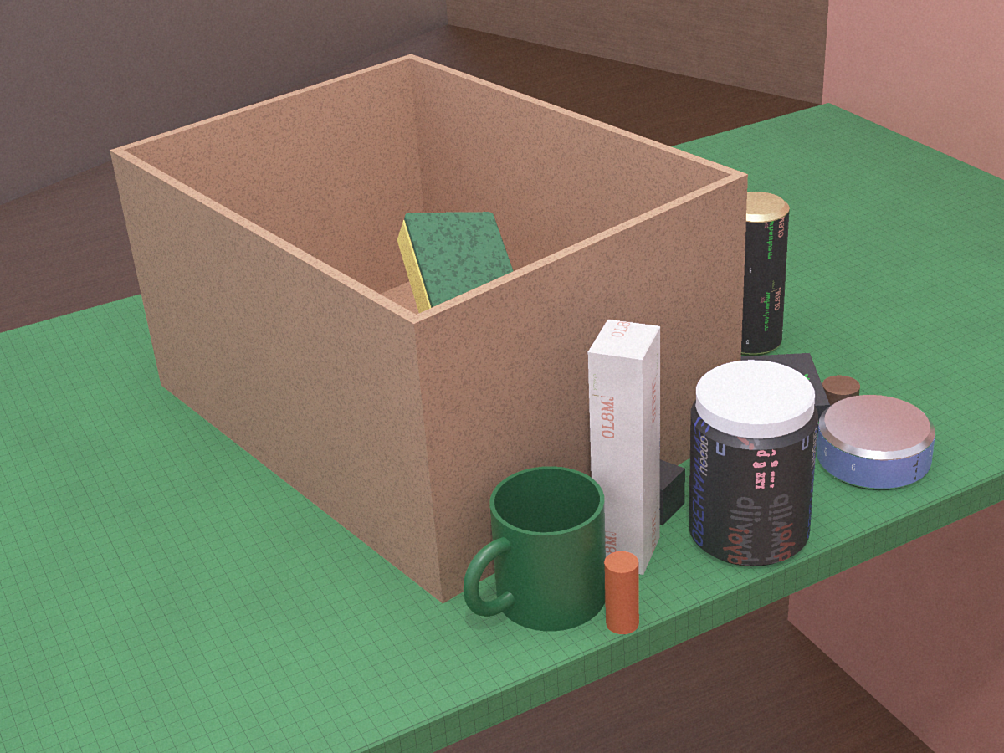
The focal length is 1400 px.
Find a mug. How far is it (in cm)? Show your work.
Position in the image: (544, 562)
Edge pixels: (534, 468), (534, 629)
Size in pixels = 629 - 468 = 161 px
Actual size: about 10.8 cm
Depth = focal length * actual size / size in pixels = 1400 * 10.8 / 161 = 93.9 cm
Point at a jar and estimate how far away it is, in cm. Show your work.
Position in the image: (752, 463)
Edge pixels: (751, 566), (755, 361)
Size in pixels = sqrt((755 - 751)^2 + (566 - 361)^2) = 205 px
Actual size: about 14.1 cm
Depth = focal length * actual size / size in pixels = 1400 * 14.1 / 205 = 96.3 cm
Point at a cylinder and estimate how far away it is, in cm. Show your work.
Position in the image: (622, 592)
Edge pixels: (621, 551), (623, 633)
Size in pixels = sqrt((623 - 621)^2 + (633 - 551)^2) = 82 px
Actual size: about 5.6 cm
Depth = focal length * actual size / size in pixels = 1400 * 5.6 / 82 = 95.6 cm
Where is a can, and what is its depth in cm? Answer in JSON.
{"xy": [875, 442], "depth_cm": 102.7}
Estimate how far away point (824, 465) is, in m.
1.053
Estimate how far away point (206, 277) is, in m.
1.055
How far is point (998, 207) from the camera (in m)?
1.428
